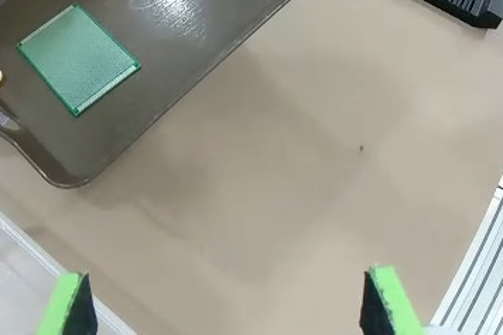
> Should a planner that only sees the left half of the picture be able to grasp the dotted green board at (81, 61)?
Yes.
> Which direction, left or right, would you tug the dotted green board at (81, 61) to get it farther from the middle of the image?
Left.
